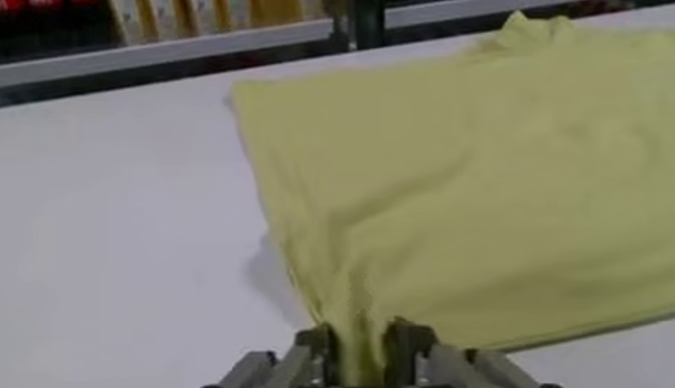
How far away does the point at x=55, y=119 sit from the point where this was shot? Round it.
The point at x=55, y=119 has a depth from the camera of 51 cm.
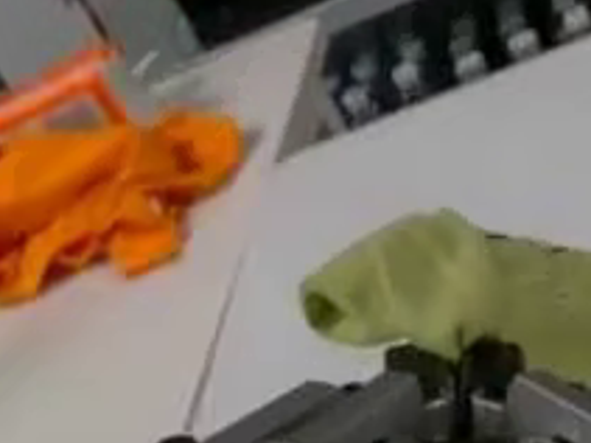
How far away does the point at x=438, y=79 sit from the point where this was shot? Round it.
The point at x=438, y=79 has a depth from the camera of 121 cm.
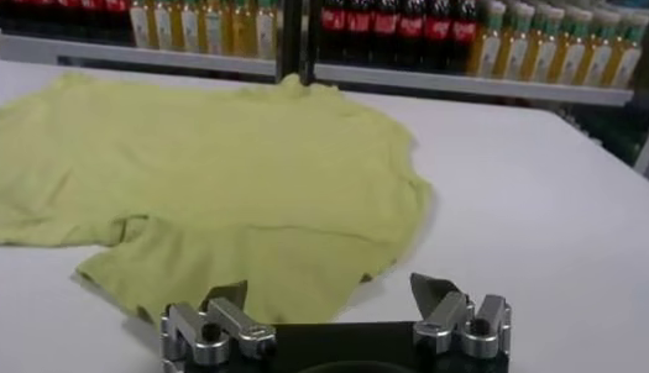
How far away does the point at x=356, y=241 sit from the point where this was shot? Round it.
The point at x=356, y=241 has a depth from the camera of 33 cm.
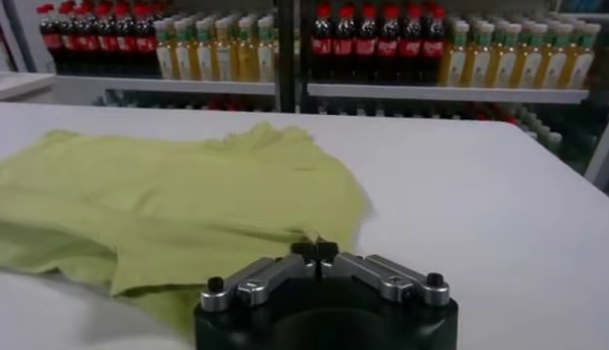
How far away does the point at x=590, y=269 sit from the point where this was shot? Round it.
The point at x=590, y=269 has a depth from the camera of 31 cm.
